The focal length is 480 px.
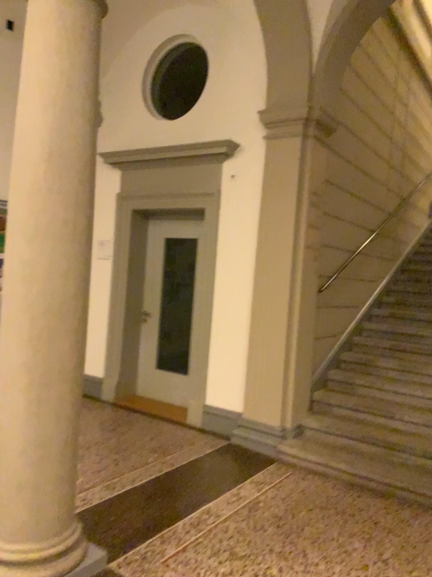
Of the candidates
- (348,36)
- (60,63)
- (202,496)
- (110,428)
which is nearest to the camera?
(60,63)

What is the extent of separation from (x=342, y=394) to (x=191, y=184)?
2522 millimetres

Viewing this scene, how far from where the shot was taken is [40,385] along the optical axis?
217cm

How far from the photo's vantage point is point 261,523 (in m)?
2.89

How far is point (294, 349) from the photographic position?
420cm

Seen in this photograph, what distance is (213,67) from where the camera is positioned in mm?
4699

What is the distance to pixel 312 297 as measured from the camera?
436 centimetres

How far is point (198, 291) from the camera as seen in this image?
16.1ft

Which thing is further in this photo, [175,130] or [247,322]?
[175,130]

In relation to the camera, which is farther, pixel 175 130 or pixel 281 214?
pixel 175 130

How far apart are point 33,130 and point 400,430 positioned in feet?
11.5

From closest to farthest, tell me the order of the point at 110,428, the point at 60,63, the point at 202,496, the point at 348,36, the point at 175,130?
the point at 60,63, the point at 202,496, the point at 348,36, the point at 110,428, the point at 175,130

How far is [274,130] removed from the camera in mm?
4207

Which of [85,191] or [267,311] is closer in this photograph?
[85,191]

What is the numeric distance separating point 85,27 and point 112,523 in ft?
8.52

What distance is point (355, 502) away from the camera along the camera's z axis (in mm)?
3242

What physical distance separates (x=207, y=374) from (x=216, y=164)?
81.1 inches

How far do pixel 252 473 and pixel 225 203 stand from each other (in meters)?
2.43

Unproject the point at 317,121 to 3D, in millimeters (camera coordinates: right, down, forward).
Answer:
(882, -1383, 4137)

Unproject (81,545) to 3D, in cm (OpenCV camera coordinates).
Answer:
(-65, 127, 231)

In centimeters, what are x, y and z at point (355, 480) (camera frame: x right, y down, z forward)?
(103, 146, 353)

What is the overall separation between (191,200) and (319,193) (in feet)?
4.38

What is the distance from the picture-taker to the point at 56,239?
2.17 m
